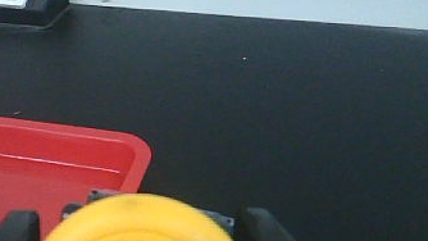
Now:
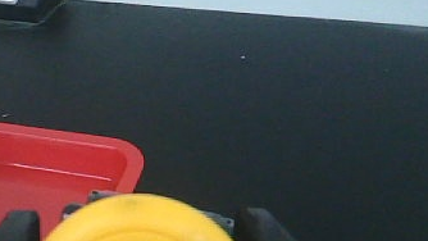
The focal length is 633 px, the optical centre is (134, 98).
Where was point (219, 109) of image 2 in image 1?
[222, 107]
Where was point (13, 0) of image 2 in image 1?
[21, 5]
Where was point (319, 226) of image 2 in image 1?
[318, 214]
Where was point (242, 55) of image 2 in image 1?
[244, 57]
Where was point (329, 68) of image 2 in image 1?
[328, 69]
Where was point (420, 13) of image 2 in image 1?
[416, 17]
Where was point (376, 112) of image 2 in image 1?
[372, 109]
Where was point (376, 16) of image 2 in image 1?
[373, 19]
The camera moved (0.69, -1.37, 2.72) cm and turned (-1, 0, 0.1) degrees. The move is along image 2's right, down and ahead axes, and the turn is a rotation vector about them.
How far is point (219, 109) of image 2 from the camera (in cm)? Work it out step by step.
Same point in image 1: (222, 107)
Lens distortion: small
With the camera's turn undone = (222, 107) rotated by (1, 0, -0.1) degrees = (222, 96)
Shift in y = 96 − 109 = -13 px
Pixels from centre = 96 − 98 = -2 px
Depth = (focal length × move down − pixels from centre × move ahead) ÷ shift = (633 × (-1.37) − (-2) × 2.72) ÷ (-13) = (-867.21 − (-5.44)) ÷ (-13) = -861.77 ÷ (-13) = 66.3 cm
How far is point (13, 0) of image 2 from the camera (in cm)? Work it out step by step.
Same point in image 1: (21, 5)
Lens distortion: small
With the camera's turn undone = (21, 5) rotated by (1, 0, -0.1) degrees = (21, -6)
Shift in x = 21 − 13 = 8 px, too small to triangulate
Depth by eye ≈ 85.4 cm
